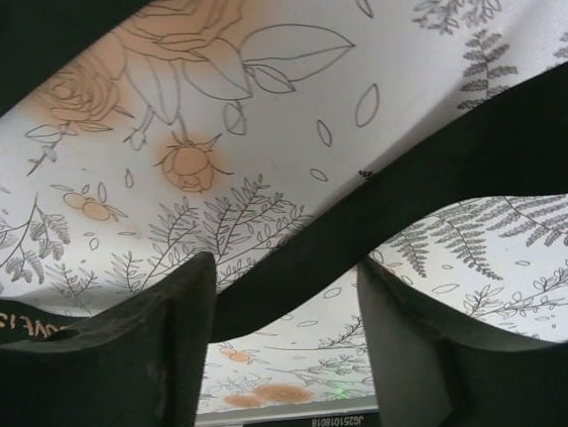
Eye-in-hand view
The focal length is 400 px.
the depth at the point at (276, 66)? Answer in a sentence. The point at (276, 66) is at a depth of 0.093 m.
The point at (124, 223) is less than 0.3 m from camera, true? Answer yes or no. yes
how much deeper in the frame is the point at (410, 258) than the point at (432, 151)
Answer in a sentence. The front-to-back separation from the point at (432, 151) back to the point at (410, 258) is 0.039 m.
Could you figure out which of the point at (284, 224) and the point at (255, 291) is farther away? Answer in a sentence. Between the point at (284, 224) and the point at (255, 291), the one lying at greater depth is the point at (255, 291).
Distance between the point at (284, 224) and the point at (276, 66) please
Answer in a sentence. A string stretched from the point at (284, 224) to the point at (276, 66) would measure 0.058 m.
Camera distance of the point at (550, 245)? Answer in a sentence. Looking through the camera, the point at (550, 245) is about 0.133 m away.
